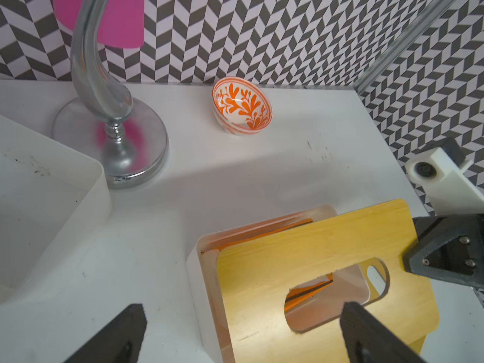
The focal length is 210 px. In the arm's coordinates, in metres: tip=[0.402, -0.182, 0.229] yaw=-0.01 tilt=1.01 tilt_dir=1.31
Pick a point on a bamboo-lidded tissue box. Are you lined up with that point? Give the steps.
Bamboo-lidded tissue box: at (276, 273)
Spot straight below the gripper: (174, 309)
Error right in the image ≈ 0.060 m
Error up in the image ≈ 0.024 m
Image right, in the arm's axes = (cos(yaw), sin(yaw)) = (cos(-0.01), sin(-0.01)) = (1.000, -0.010)
Image up, in the arm's axes = (-sin(yaw), cos(yaw)) = (0.010, 1.000)
Move = error right × image right + error up × image up = 0.060 × (1.000, -0.010) + 0.024 × (0.010, 1.000) = (0.060, 0.023) m
New position = tip + move = (0.402, -0.182) + (0.060, 0.023) = (0.462, -0.159) m
Distance to move = √(0.060² + 0.023²) = 0.064 m
Lined up (within 0.02 m)? 0.064 ≥ 0.02, so no
